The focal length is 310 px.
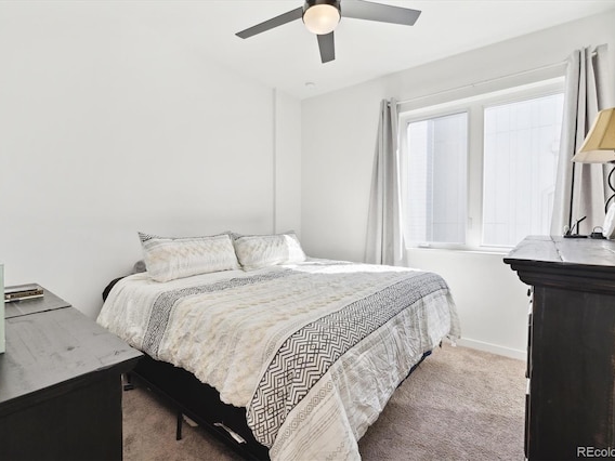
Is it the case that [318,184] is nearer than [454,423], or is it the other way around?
[454,423]

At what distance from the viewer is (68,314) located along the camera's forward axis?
1.11 metres

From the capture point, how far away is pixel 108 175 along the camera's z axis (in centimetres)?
237

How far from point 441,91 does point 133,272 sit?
10.6 feet

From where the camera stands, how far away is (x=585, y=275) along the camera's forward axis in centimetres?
60

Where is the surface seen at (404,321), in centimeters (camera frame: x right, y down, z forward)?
(55, 52, 179)

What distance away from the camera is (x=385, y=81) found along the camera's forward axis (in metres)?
3.41

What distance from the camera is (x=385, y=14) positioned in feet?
6.71

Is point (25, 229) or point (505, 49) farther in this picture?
point (505, 49)

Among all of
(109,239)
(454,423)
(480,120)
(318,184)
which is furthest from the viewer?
(318,184)

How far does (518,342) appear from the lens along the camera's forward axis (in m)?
2.70

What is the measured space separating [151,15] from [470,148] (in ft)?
9.83

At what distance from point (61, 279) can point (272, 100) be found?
9.22ft

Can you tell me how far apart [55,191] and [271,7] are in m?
2.01

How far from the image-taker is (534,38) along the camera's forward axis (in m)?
2.62

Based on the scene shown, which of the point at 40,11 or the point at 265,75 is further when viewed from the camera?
the point at 265,75

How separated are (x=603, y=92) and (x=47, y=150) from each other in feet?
12.8

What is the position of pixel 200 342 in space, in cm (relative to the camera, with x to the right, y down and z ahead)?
(-52, 55, 151)

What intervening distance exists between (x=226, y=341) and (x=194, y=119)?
2.32 meters

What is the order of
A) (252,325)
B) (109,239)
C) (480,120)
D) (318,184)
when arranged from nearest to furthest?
(252,325), (109,239), (480,120), (318,184)

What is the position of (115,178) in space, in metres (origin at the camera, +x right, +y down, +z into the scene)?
(-1.51, -0.41, 2.40)

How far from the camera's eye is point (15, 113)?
1.92 metres

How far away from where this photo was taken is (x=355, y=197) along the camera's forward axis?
3683 millimetres
